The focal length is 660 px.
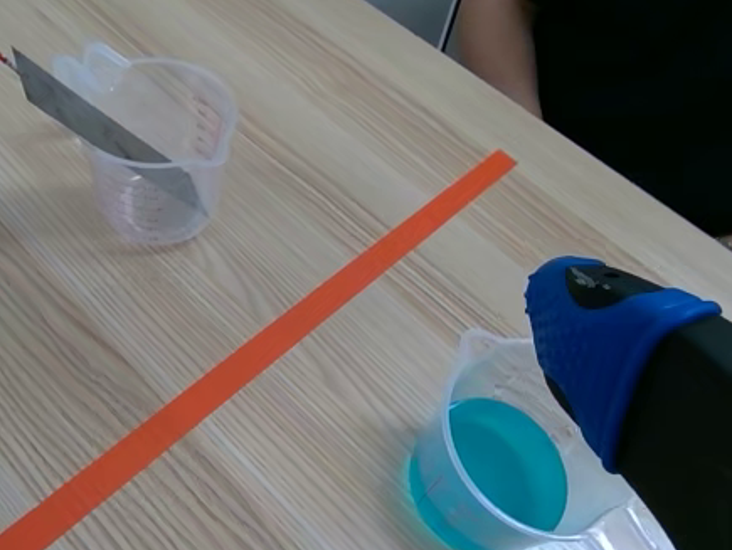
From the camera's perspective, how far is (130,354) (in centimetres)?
37.1

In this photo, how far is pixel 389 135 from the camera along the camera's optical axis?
0.525 meters

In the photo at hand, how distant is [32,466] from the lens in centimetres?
32.4

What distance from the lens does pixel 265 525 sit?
33.5cm

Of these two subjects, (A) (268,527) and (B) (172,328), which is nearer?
(A) (268,527)

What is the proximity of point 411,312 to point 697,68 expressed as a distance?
1.377 feet

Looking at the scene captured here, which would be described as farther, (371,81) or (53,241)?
(371,81)

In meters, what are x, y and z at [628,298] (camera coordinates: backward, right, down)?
(-0.095, 0.037, 0.003)

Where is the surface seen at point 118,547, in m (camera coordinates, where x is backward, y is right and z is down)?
(-0.313, -0.120, 0.133)

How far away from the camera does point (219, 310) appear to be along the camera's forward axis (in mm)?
400

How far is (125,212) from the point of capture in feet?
1.245

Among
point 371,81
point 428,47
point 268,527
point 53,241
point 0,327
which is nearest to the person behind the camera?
point 268,527

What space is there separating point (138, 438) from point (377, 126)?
0.304 meters

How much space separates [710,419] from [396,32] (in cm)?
58.2

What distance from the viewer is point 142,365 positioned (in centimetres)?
36.8

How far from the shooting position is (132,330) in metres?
0.379

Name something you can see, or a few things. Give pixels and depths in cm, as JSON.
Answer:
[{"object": "blue cup", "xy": [502, 475], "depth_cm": 36.2}, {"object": "empty cup", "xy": [162, 148], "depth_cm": 44.1}]

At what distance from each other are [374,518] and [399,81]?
1.202ft
